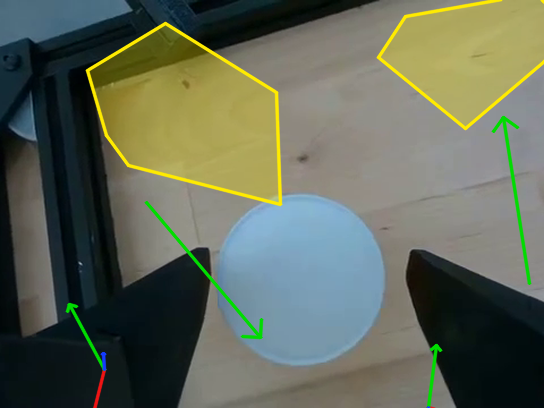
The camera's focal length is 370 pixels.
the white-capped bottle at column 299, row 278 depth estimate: 9.5 centimetres
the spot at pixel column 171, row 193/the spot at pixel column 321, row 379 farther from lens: The spot at pixel column 171, row 193
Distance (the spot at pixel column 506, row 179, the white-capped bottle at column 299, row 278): 11.5 centimetres
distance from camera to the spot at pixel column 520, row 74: 16.2 centimetres
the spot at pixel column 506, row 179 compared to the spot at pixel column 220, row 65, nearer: The spot at pixel column 506, row 179
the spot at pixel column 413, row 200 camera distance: 16.0 centimetres
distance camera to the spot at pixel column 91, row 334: 6.0 centimetres
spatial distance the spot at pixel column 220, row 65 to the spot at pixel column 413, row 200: 11.4 centimetres
